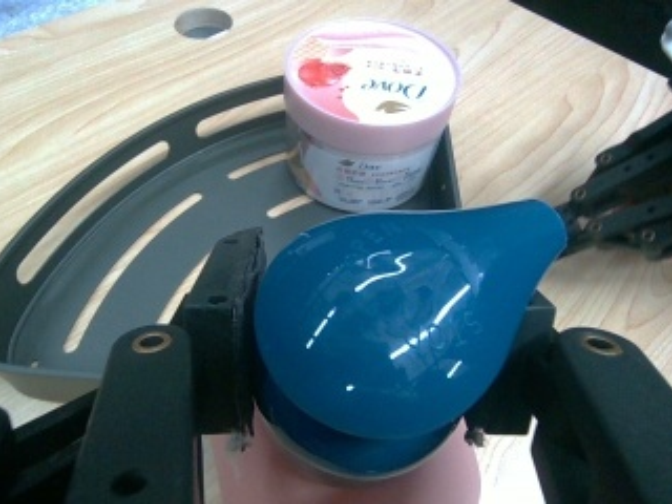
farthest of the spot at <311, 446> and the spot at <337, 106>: the spot at <337, 106>
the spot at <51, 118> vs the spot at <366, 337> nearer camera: the spot at <366, 337>
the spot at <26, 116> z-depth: 30.5 cm
